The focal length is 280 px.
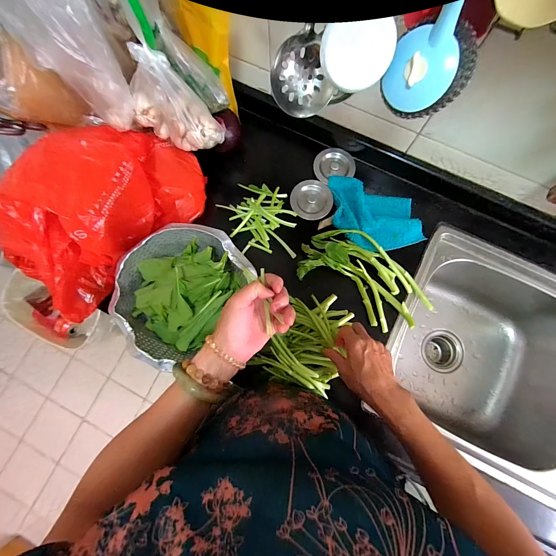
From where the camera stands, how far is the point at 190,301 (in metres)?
0.45

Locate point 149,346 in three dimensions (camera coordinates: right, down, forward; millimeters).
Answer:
(-221, 118, 477)

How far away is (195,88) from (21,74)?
24.4 cm

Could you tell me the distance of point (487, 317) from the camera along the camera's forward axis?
2.537ft

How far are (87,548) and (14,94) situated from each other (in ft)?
1.85

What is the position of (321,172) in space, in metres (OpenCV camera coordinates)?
(0.094, -0.229, 0.603)

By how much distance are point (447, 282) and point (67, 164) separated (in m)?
0.90

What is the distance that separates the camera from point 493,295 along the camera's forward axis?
762mm

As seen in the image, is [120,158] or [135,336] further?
[135,336]

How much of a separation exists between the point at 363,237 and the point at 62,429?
1.68 m

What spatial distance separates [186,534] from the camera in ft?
0.55

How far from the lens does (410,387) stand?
751mm

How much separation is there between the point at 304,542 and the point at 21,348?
177.3 cm

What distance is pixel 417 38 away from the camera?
0.25m

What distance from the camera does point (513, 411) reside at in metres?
0.69

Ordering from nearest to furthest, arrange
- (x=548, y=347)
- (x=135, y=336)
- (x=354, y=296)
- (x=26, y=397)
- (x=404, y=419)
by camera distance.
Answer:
1. (x=404, y=419)
2. (x=135, y=336)
3. (x=354, y=296)
4. (x=548, y=347)
5. (x=26, y=397)

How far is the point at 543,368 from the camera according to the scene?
0.66m

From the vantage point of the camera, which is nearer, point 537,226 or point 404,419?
point 404,419

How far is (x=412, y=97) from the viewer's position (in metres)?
0.27

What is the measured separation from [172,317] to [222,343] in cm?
16.2

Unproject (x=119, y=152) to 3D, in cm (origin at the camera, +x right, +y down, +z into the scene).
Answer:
(-22.9, -18.1, 39.9)

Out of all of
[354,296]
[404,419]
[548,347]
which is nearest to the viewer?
[404,419]

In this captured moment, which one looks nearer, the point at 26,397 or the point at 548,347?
the point at 548,347
